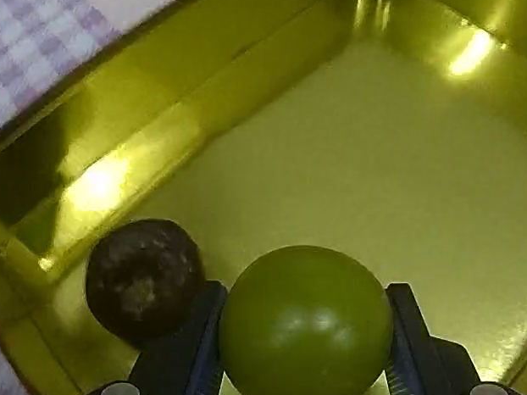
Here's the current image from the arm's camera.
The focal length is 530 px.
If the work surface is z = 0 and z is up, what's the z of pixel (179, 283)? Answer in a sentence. Relative to the work surface, the height of pixel (179, 283) is 26 mm.
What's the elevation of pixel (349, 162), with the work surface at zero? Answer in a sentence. Measured up from the work surface, pixel (349, 162) is at 0 mm.
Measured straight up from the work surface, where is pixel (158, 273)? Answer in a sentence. Measured up from the work surface, pixel (158, 273) is at 28 mm.
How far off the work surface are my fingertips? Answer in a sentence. The fingertips are 45 mm off the work surface.
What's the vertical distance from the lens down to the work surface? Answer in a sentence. The lens's height over the work surface is 173 mm.
